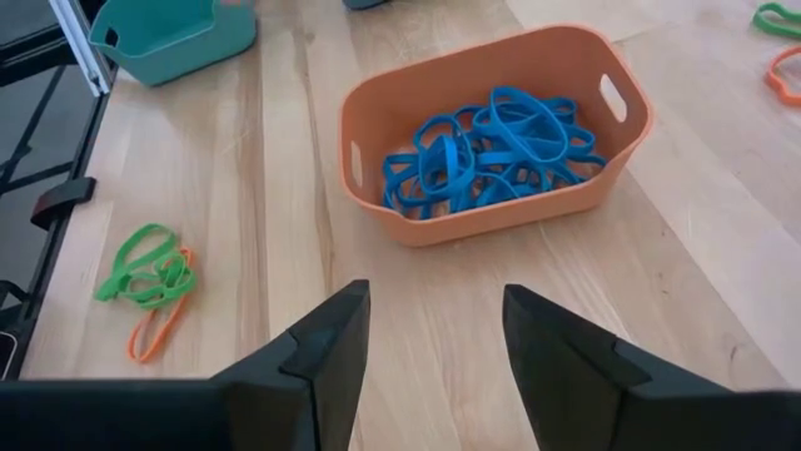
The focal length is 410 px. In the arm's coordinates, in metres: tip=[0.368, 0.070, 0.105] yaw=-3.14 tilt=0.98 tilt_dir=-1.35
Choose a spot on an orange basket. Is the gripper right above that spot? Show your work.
Orange basket: at (552, 62)
Going straight down, the gripper lands at: (491, 386)
Gap right in the image ~ 0.062 m
Gap up in the image ~ 0.176 m
Image right, in the arm's axes = (cos(yaw), sin(yaw)) = (cos(-3.14), sin(-3.14)) = (-1.000, -0.002)
Image up, in the arm's axes = (-sin(yaw), cos(yaw)) = (0.002, -1.000)
Move = gap right * image right + gap up * image up = 0.062 * (-1.000, -0.002) + 0.176 * (0.002, -1.000) = (-0.062, -0.176) m
Target = tip + move = (0.368, 0.070) + (-0.062, -0.176) = (0.306, -0.106) m
Length of the move = sqrt((-0.062)**2 + (-0.176)**2) = 0.187 m
Lined up (within 0.02 m)? 0.187 >= 0.02, so no
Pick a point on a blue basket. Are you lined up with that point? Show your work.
Blue basket: at (157, 55)
Going straight down, the gripper lands at: (491, 386)
Gap right in the image ~ -0.280 m
Gap up in the image ~ 0.312 m
Image right, in the arm's axes = (cos(yaw), sin(yaw)) = (cos(-3.14), sin(-3.14)) = (-1.000, -0.002)
Image up, in the arm's axes = (-sin(yaw), cos(yaw)) = (0.002, -1.000)
Move = gap right * image right + gap up * image up = -0.280 * (-1.000, -0.002) + 0.312 * (0.002, -1.000) = (0.281, -0.311) m
Target = tip + move = (0.368, 0.070) + (0.281, -0.311) = (0.649, -0.241) m
Length of the move = sqrt(0.281**2 + (-0.311)**2) = 0.419 m
Lined up (within 0.02 m)? 0.419 >= 0.02, so no
